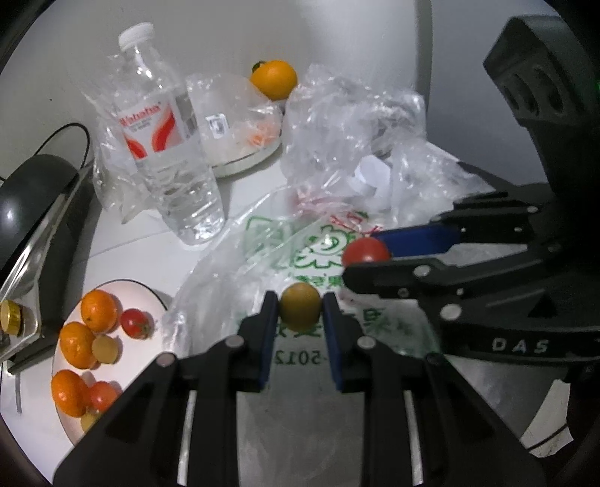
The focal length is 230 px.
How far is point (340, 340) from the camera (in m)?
0.081
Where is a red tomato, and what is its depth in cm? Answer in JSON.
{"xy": [367, 249], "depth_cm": 12.6}
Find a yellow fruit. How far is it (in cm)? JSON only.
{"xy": [276, 78], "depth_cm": 35.6}
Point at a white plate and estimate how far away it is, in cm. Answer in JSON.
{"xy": [136, 354], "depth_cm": 14.0}
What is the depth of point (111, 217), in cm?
29.6
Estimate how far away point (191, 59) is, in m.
0.332
